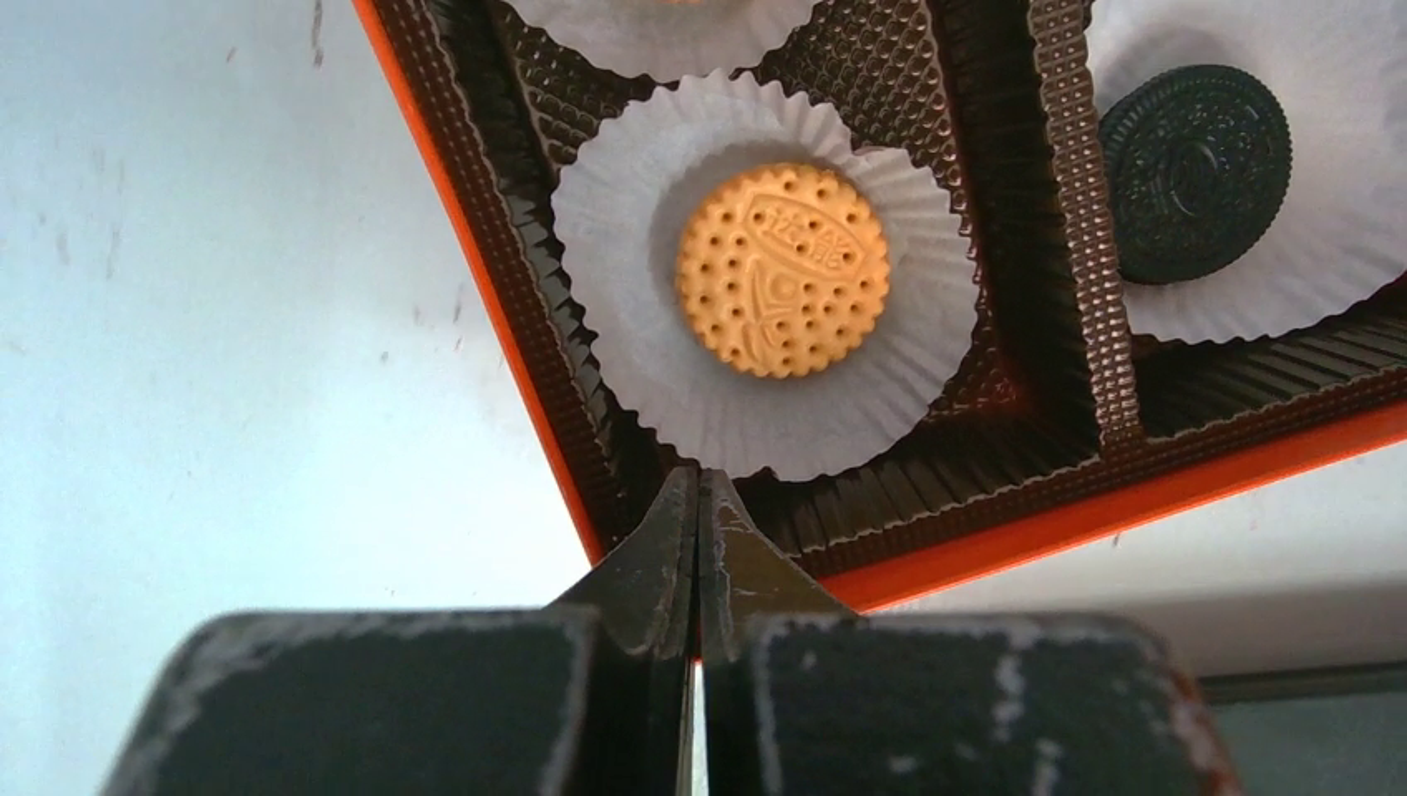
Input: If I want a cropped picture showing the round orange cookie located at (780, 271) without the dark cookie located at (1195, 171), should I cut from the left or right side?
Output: right
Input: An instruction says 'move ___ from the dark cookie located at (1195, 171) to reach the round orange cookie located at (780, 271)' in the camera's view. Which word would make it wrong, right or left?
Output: right
